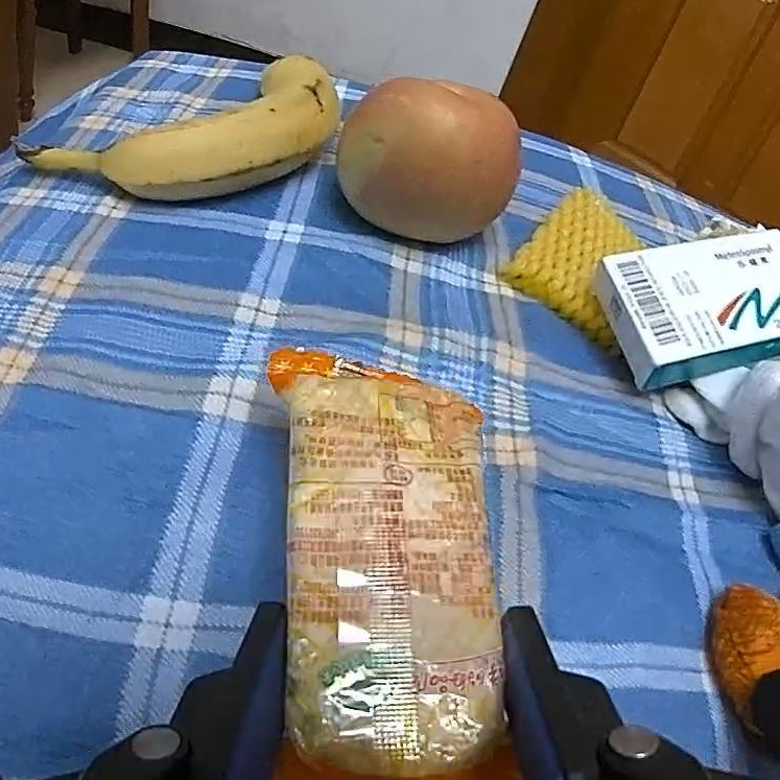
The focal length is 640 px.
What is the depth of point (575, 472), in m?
0.193
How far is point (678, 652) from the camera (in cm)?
16.4
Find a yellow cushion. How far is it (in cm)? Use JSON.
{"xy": [553, 267], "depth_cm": 24.0}
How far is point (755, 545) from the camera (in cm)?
19.9
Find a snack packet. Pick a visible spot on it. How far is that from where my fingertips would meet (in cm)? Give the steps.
Where the fingertips would meet: pixel (402, 625), depth ≈ 13.1 cm
Snack packet: pixel (397, 659), depth ≈ 10.3 cm
Ahead = object depth - fingertip depth = 10.3 - 13.1 = -2.8 cm
Right of the fingertips ≈ -0.1 cm
Down from the fingertips ≈ -0.1 cm
Straight-line distance = √(ahead² + right² + down²) = √((-2.8)² + (-0.1)² + (-0.1)²) = 2.8 cm
